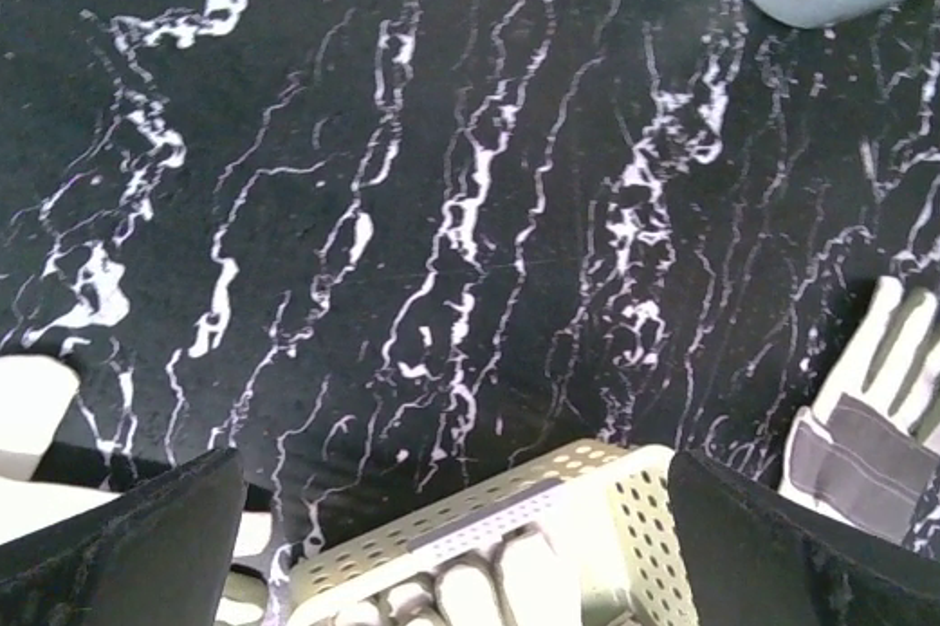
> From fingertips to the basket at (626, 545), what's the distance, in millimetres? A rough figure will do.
about 314 millimetres
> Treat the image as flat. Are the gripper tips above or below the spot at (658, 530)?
above
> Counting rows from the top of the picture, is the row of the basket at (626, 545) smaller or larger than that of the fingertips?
larger
